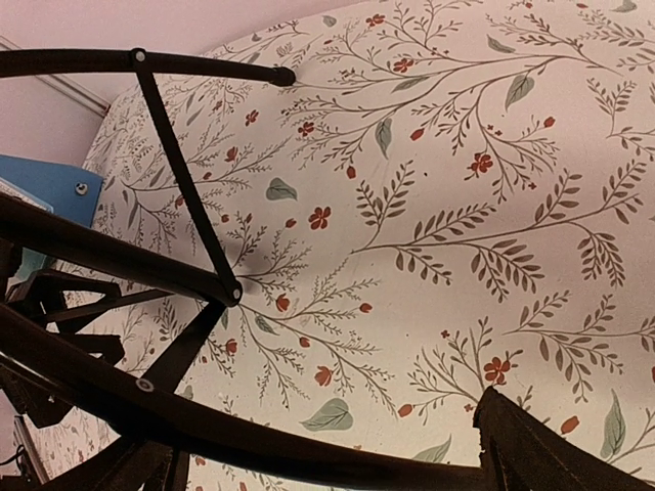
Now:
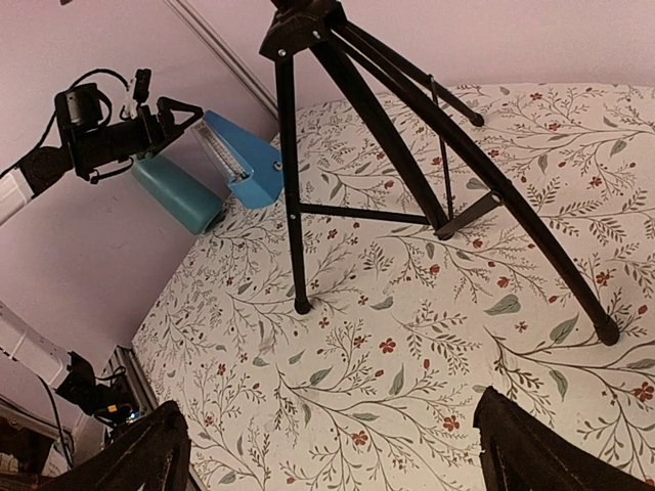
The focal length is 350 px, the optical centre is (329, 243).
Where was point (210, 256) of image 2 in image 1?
hidden
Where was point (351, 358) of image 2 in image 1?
hidden
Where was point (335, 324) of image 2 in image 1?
hidden
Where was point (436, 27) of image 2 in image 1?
out of view
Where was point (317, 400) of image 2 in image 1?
out of view
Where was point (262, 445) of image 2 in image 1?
out of view
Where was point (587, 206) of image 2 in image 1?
[467, 217]
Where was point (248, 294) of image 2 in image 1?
hidden
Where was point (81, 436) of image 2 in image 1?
out of view
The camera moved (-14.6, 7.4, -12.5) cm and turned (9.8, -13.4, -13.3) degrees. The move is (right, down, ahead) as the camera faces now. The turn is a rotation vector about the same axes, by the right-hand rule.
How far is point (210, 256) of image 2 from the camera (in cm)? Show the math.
In image 1: hidden, so can't triangulate
Depth by eye ~ 67.2 cm
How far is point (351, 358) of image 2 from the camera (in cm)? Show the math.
In image 1: hidden, so can't triangulate
Depth by eye ~ 35.2 cm
